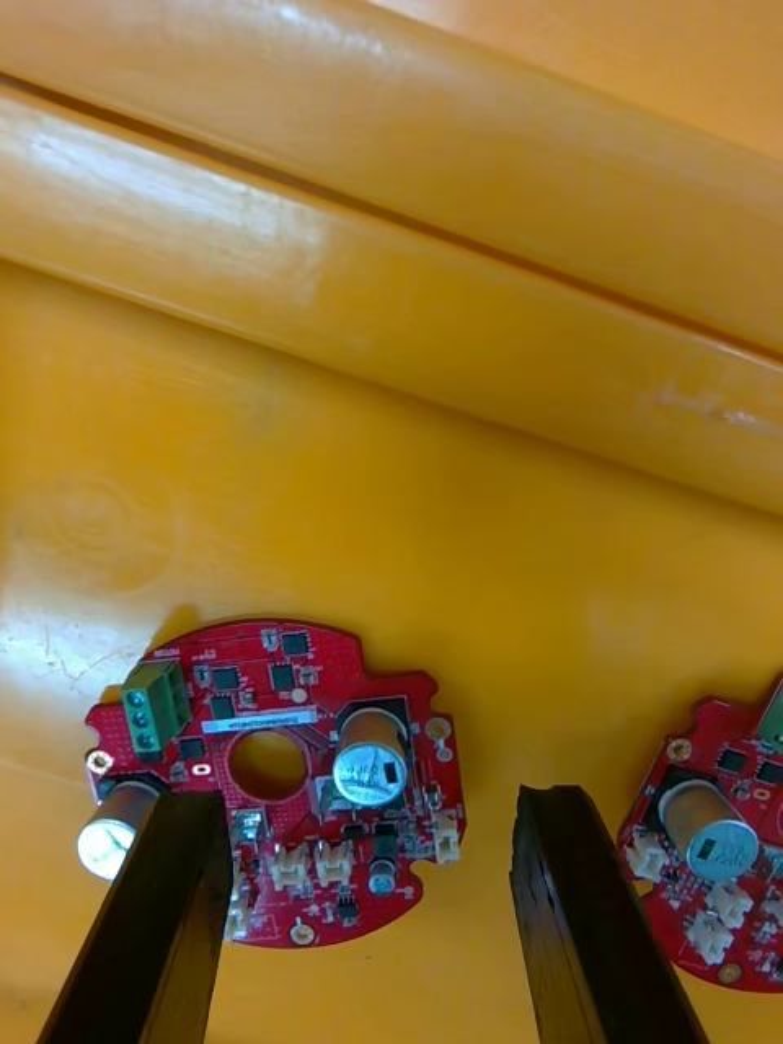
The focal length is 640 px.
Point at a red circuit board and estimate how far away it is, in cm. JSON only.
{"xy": [309, 694], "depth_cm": 15.2}
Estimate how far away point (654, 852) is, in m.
0.149
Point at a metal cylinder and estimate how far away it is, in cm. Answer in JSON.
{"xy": [710, 839], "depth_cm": 13.7}
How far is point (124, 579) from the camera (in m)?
0.148
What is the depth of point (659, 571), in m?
0.142
